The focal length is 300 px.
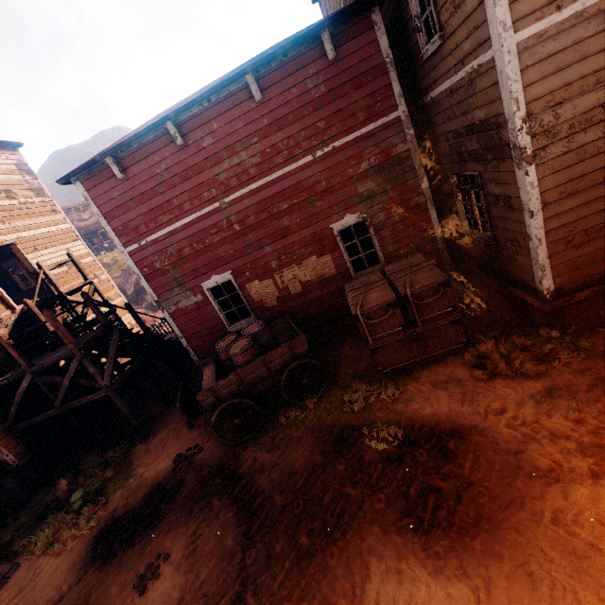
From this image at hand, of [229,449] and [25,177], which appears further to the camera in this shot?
[25,177]

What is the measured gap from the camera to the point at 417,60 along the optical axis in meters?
6.50

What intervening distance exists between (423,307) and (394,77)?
16.6 ft

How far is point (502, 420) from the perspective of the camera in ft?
15.9

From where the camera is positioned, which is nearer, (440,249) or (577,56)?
(577,56)

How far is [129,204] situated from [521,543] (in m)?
9.87

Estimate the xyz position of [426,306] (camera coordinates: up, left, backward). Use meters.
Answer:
(-0.09, -2.64, -6.43)

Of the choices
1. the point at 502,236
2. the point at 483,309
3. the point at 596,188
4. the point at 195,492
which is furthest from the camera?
the point at 483,309

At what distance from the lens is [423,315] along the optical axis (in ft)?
21.3

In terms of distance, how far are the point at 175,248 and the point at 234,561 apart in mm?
6994

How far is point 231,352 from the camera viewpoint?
689cm

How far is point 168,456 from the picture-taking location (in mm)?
7891

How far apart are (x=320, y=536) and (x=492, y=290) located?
20.8 feet

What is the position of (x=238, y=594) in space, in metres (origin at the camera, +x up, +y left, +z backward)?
(-4.16, 0.91, -4.31)

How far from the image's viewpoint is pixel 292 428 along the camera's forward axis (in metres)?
6.79

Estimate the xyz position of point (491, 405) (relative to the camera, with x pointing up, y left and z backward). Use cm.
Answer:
(-176, -324, -519)

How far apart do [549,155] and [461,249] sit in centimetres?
390

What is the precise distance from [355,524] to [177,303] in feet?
23.3

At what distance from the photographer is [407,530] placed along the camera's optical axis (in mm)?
4102

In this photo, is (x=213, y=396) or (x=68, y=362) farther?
(x=68, y=362)

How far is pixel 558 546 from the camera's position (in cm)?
335

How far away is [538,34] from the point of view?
13.0 ft

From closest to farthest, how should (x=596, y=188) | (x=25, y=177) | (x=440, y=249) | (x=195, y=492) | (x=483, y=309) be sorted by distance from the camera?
1. (x=596, y=188)
2. (x=195, y=492)
3. (x=483, y=309)
4. (x=440, y=249)
5. (x=25, y=177)
